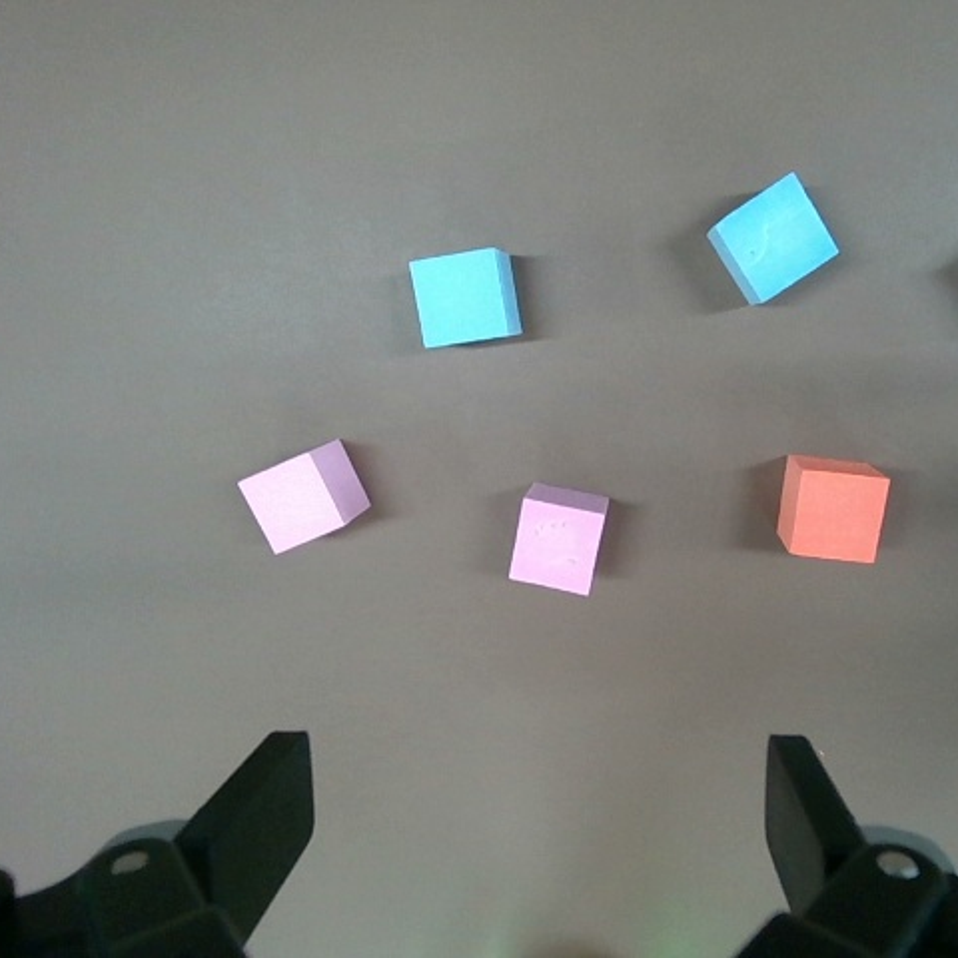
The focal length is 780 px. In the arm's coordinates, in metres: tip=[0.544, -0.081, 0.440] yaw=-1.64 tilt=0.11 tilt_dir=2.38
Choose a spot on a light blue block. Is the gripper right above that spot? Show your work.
Light blue block: pixel (769, 240)
Going straight down, the gripper lands at: (613, 468)
Error right in the image ≈ 0.106 m
Error up in the image ≈ 0.159 m
Image right, in the arm's axes = (cos(yaw), sin(yaw)) = (cos(-1.64), sin(-1.64)) = (-0.069, -0.998)
Image up, in the arm's axes = (-sin(yaw), cos(yaw)) = (0.998, -0.069)
Move = error right × image right + error up × image up = 0.106 × (-0.069, -0.998) + 0.159 × (0.998, -0.069) = (0.151, -0.117) m
Goal = tip + move = (0.544, -0.081) + (0.151, -0.117) = (0.695, -0.198) m
Distance to move = √(0.151² + (-0.117)²) = 0.191 m
Lined up (within 0.02 m)? 0.191 ≥ 0.02, so no
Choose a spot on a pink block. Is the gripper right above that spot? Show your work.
Pink block: pixel (304, 497)
Going straight down, the gripper lands at: (613, 468)
Error right in the image ≈ -0.224 m
Error up in the image ≈ -0.010 m
Image right, in the arm's axes = (cos(yaw), sin(yaw)) = (cos(-1.64), sin(-1.64)) = (-0.069, -0.998)
Image up, in the arm's axes = (-sin(yaw), cos(yaw)) = (0.998, -0.069)
Move = error right × image right + error up × image up = -0.224 × (-0.069, -0.998) + (-0.010) × (0.998, -0.069) = (0.005, 0.224) m
Goal = tip + move = (0.544, -0.081) + (0.005, 0.224) = (0.549, 0.143) m
Distance to move = √(0.005² + 0.224²) = 0.224 m
Lined up (within 0.02 m)? 0.224 ≥ 0.02, so no
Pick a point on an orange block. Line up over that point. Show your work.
Orange block: pixel (831, 497)
Going straight down, the gripper lands at: (613, 468)
Error right in the image ≈ 0.152 m
Error up in the image ≈ -0.014 m
Image right, in the arm's axes = (cos(yaw), sin(yaw)) = (cos(-1.64), sin(-1.64)) = (-0.069, -0.998)
Image up, in the arm's axes = (-sin(yaw), cos(yaw)) = (0.998, -0.069)
Move = error right × image right + error up × image up = 0.152 × (-0.069, -0.998) + (-0.014) × (0.998, -0.069) = (-0.024, -0.151) m
Goal = tip + move = (0.544, -0.081) + (-0.024, -0.151) = (0.520, -0.232) m
Distance to move = √((-0.024)² + (-0.151)²) = 0.153 m
Lined up before moving (within 0.02 m)? 0.153 ≥ 0.02, so no
